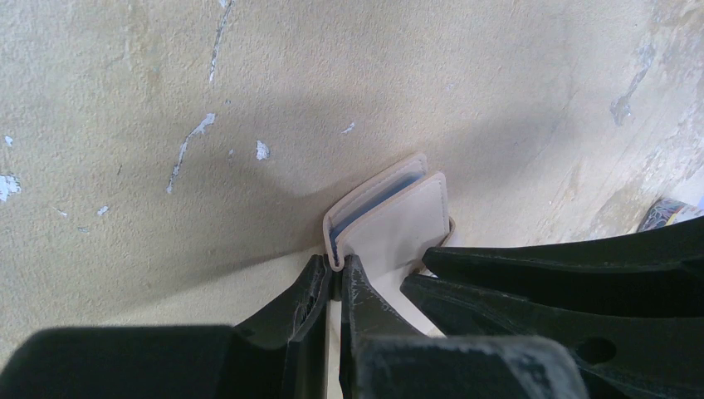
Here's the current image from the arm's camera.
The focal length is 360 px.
Please identify which of the point at x=339, y=22 and the point at x=53, y=67 is nearest the camera. Tell me briefly.
Going with the point at x=53, y=67.
Say the depth of the point at x=76, y=144. Tell me briefly.
Roughly 10.0 cm.
Which object, the point at x=569, y=168 or the point at x=239, y=23, has more distance to the camera? Answer in a sentence.
My answer is the point at x=569, y=168.
what depth is the point at x=246, y=290 at
Answer in a sentence.
The camera is 15.2 cm from the point at x=246, y=290.
What's the distance to the point at x=144, y=109 from the camera position? Answer in a sentence.
The point at x=144, y=109 sits about 10.5 cm away.
What's the 3D distance the point at x=53, y=67 to the point at x=339, y=22? Tell me briefly.
Somewhere around 8.5 cm.
